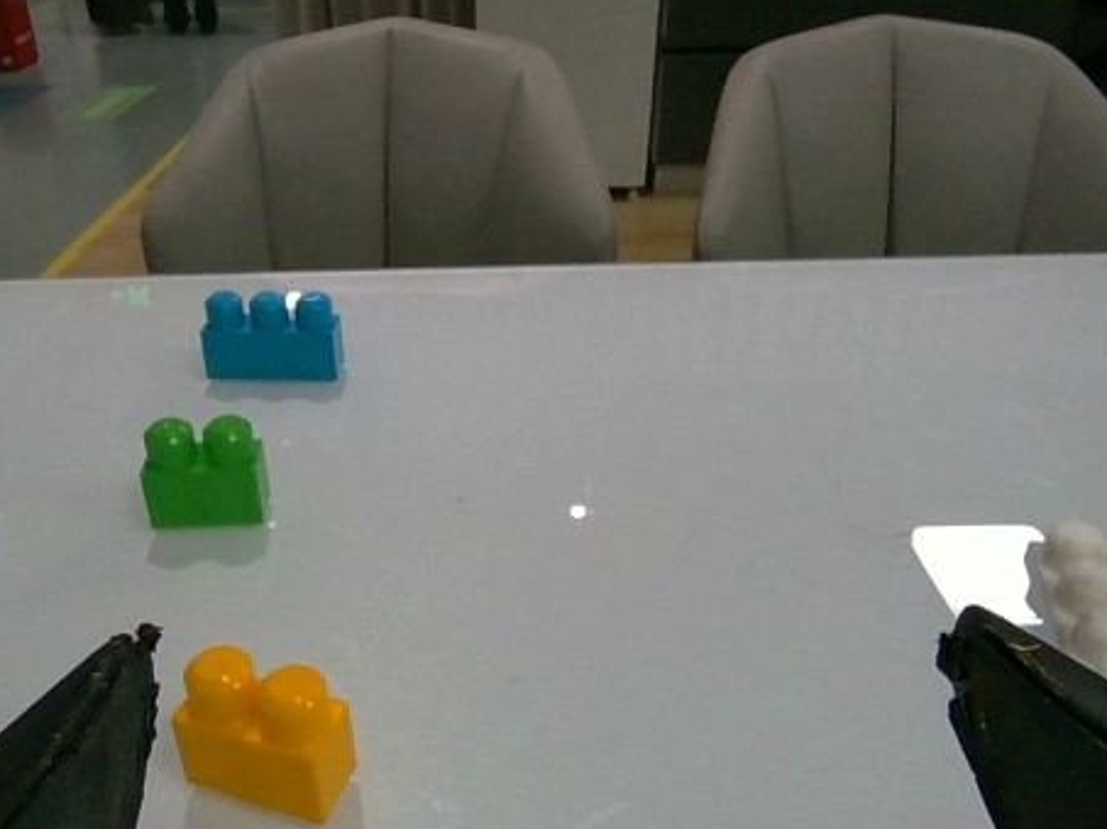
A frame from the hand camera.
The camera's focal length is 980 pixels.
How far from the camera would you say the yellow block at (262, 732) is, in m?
0.37 meters or so.
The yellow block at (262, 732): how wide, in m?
I'd estimate 0.07 meters.
